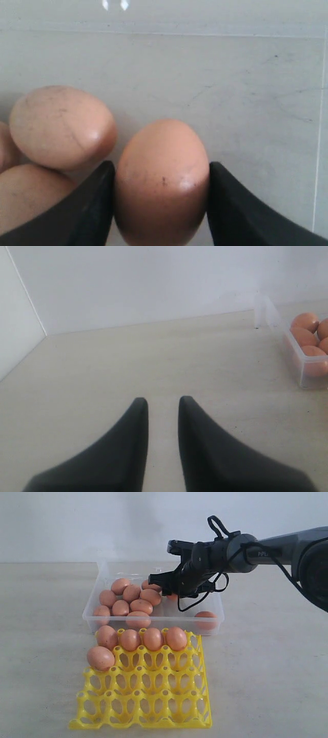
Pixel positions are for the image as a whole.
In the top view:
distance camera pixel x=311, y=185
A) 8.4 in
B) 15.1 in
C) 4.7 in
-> C
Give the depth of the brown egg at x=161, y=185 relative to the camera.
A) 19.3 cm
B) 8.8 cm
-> B
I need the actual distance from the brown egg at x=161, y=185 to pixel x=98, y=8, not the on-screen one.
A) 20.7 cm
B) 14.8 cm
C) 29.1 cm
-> B
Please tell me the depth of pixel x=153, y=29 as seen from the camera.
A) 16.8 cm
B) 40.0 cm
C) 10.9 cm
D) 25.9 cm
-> A
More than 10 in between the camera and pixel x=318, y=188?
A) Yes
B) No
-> B
